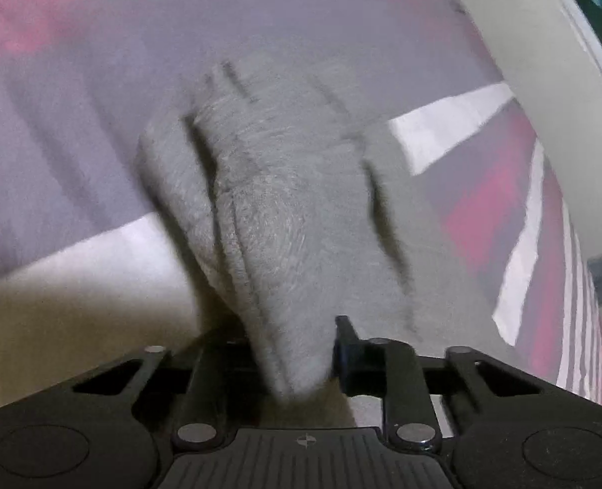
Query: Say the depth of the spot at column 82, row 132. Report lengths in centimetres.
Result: The depth is 11.5cm.
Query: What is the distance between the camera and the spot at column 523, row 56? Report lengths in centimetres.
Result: Its depth is about 137.9cm.
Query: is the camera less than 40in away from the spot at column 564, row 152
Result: No
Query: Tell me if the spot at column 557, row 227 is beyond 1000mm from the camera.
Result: No
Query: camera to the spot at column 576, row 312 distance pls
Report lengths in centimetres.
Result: I'd say 64.1cm.
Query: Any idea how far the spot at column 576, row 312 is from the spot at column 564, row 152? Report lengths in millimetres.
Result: I get 1261mm.
